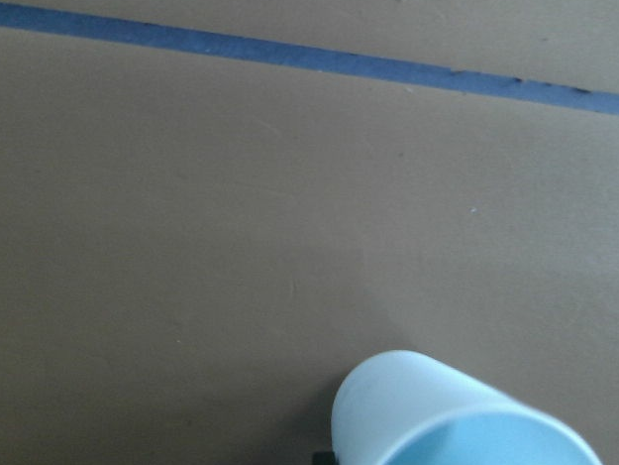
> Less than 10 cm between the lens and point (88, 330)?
no
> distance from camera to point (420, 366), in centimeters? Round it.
Roughly 20 cm.
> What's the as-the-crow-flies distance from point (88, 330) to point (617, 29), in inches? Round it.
Estimated: 11 in.
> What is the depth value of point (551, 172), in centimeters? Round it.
About 22 cm.
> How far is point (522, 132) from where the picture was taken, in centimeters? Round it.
Close to 22 cm.
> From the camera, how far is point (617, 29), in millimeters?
219 mm or so.
